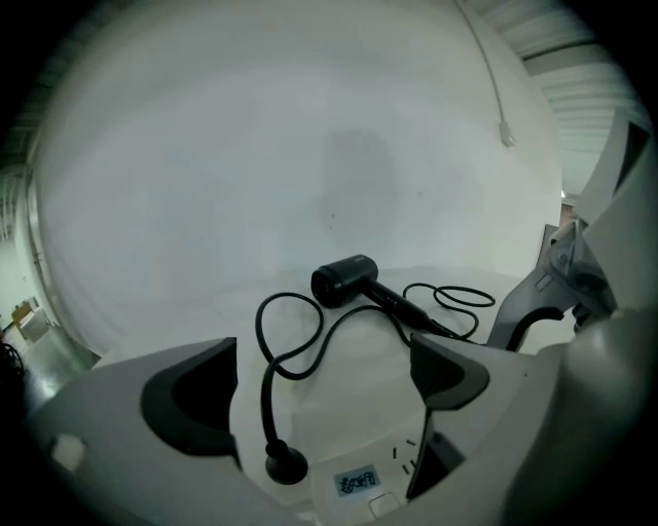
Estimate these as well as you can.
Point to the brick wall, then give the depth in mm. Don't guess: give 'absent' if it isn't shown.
absent
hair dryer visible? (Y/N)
Y.
